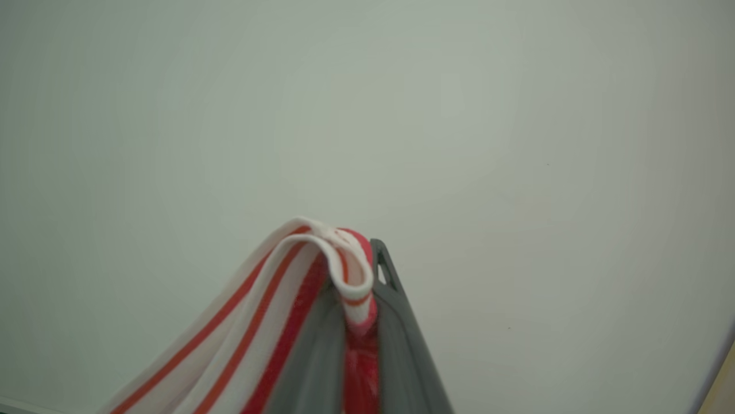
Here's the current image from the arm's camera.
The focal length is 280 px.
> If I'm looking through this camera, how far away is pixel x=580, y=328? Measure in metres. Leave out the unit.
0.539
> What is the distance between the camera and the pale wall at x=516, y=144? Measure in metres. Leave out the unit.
0.597
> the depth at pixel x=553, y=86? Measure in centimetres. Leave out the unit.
58.7
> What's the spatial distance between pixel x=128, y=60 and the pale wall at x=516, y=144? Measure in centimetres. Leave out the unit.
78.3
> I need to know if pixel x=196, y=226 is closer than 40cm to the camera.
no
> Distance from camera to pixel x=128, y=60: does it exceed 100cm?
no
